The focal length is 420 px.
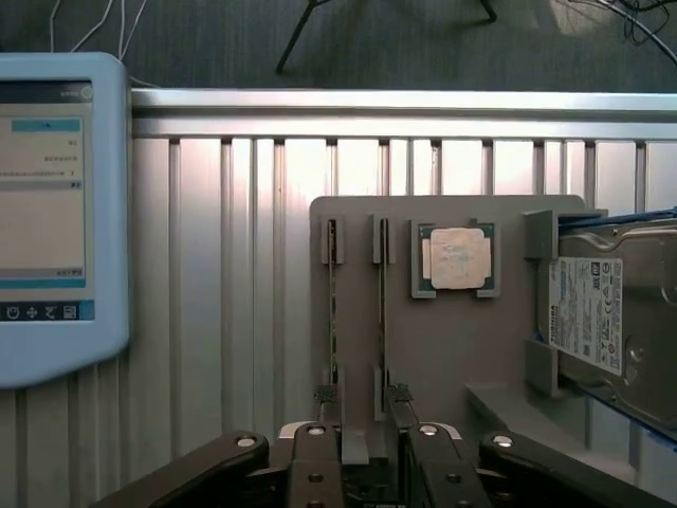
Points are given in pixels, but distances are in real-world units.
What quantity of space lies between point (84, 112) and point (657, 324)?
35.9cm

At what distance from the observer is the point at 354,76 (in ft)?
3.732

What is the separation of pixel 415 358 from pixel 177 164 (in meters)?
0.233

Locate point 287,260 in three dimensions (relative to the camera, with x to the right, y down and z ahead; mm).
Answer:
(-38, 1, 315)

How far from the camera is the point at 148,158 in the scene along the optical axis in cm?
31.5

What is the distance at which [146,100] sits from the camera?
0.313m

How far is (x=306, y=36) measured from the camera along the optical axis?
3.746 ft

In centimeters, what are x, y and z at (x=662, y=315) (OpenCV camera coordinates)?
(14.9, 2.6, 18.9)

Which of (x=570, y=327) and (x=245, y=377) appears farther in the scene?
(x=245, y=377)

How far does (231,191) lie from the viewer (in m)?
0.318

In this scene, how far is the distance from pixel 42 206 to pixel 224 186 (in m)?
0.123

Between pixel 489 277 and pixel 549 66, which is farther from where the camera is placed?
pixel 549 66

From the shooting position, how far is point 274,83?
1138 millimetres

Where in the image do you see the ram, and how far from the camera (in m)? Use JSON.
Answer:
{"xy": [381, 307], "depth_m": 0.303}

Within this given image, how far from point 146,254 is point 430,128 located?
236 millimetres

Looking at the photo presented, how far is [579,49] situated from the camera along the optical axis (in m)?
1.154

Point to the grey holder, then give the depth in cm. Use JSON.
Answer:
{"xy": [456, 349], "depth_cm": 31.1}

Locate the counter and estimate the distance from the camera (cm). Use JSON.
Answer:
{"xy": [212, 265], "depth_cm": 31.6}

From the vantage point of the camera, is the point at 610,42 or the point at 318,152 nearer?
the point at 318,152

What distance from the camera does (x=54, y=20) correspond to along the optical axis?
3.810 feet
